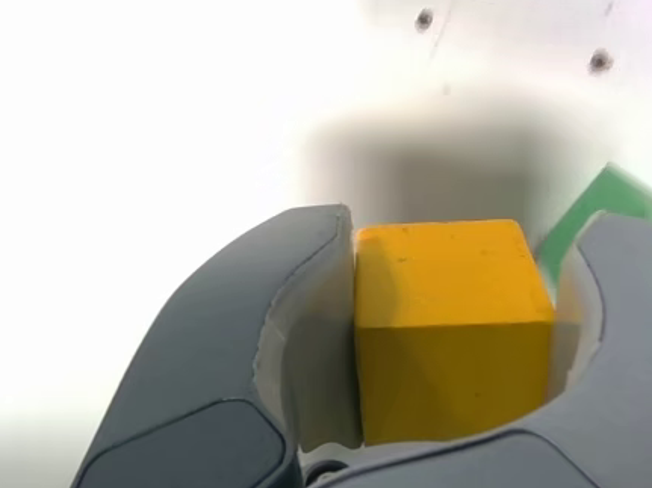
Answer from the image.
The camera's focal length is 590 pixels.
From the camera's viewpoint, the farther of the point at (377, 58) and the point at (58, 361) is the point at (58, 361).
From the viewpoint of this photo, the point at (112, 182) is 0.219 metres away.
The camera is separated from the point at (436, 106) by 0.197 metres.
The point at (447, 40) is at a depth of 0.186 metres.
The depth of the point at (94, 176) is 0.218 metres.
